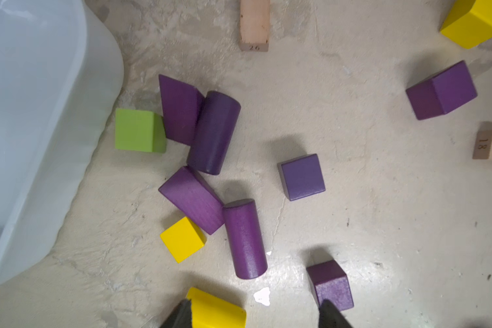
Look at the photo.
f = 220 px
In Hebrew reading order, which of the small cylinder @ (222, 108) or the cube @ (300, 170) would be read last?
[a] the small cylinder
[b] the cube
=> [a] the small cylinder
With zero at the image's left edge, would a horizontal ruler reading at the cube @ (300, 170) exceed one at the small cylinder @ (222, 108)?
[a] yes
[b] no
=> [a] yes
